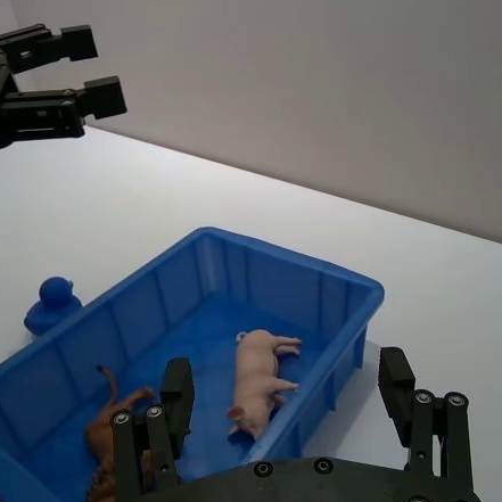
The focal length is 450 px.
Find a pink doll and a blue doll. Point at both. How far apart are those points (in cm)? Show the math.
Pink doll: at (261, 378), depth ≈ 31.7 cm
Blue doll: at (52, 302), depth ≈ 39.4 cm
Difference in the image plane ≈ 19.2 cm
Depth difference = 39.4 - 31.7 = 7.7 cm
Total distance = sqrt(difference in the image plane^2 + depth difference^2) = sqrt(19.2^2 + 7.7^2) = 20.7 cm
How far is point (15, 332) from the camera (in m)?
0.414
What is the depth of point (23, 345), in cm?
40.0
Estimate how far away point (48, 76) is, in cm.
88.6
